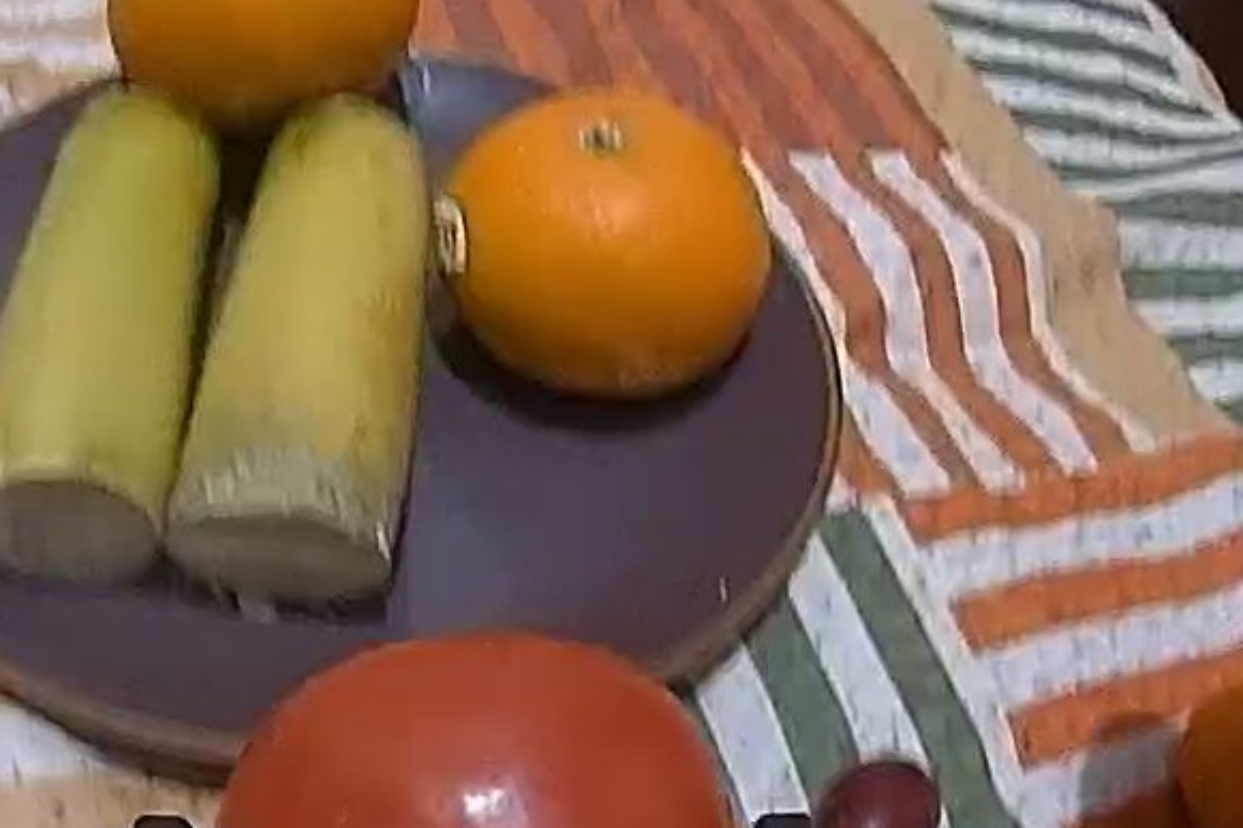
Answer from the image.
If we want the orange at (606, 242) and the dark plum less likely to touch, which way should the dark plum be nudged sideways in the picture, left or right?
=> right
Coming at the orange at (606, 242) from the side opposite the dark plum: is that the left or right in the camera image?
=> left
